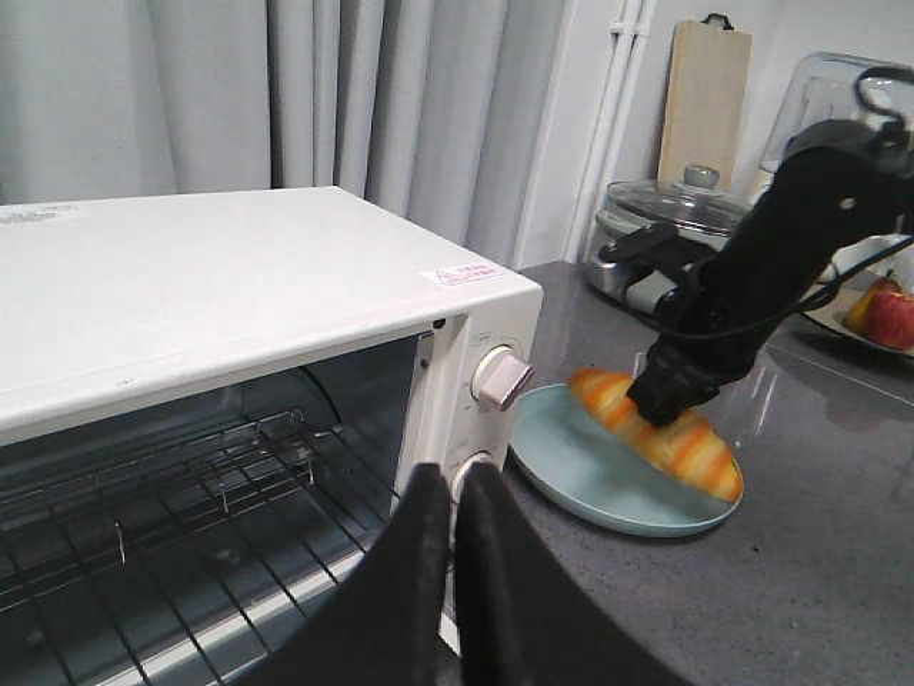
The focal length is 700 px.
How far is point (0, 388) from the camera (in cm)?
23.1
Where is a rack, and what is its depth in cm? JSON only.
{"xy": [169, 565], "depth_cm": 39.6}
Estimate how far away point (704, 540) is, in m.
0.530
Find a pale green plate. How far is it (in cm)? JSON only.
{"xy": [586, 470], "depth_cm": 57.6}
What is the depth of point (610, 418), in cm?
54.7
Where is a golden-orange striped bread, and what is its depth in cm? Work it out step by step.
Position in the image: (683, 449)
Endpoints: (568, 381), (740, 475)
Span in pixels = √((740 - 568)² + (475 - 381)²) = 196 px
Actual span ≈ 14.8 cm
Depth = focal length × actual span / span in pixels = 700 × 14.8 / 196 = 52.9 cm
